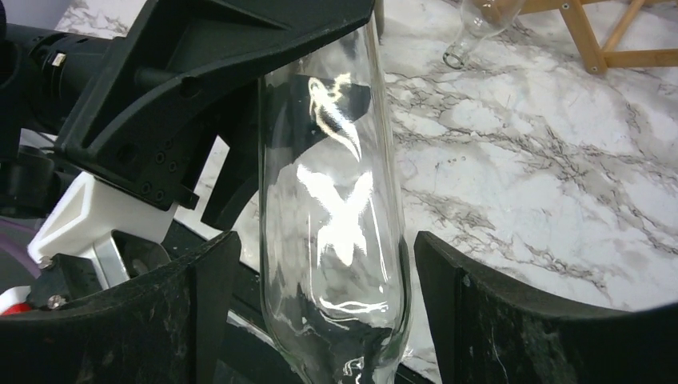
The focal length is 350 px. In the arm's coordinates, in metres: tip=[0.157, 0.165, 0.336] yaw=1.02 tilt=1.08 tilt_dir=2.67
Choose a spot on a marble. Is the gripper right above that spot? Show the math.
Marble: pixel (537, 154)
Spot straight below the gripper: (328, 238)
Offset right in the image ≈ 0.218 m
Offset up in the image ≈ 0.128 m
Image right, in the arm's axes = (cos(yaw), sin(yaw)) = (cos(1.02), sin(1.02)) = (0.523, 0.852)
Image up, in the arm's axes = (-sin(yaw), cos(yaw)) = (-0.852, 0.523)
Move = offset right × image right + offset up × image up = 0.218 × (0.523, 0.852) + 0.128 × (-0.852, 0.523) = (0.005, 0.253) m
Target = tip + move = (0.157, 0.165) + (0.005, 0.253) = (0.162, 0.418) m
Distance to move = √(0.005² + 0.253²) = 0.253 m
Lined up (within 0.02 m)? 0.253 ≥ 0.02, so no
